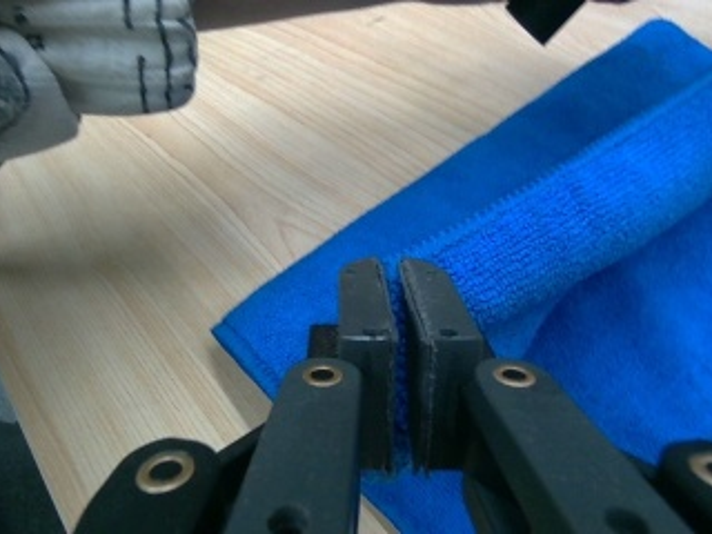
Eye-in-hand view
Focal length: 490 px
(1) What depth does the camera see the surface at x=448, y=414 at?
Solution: 0.077 m from the camera.
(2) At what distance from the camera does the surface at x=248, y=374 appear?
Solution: Somewhere near 0.170 m.
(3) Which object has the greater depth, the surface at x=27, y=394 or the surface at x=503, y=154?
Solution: The surface at x=503, y=154 is farther.
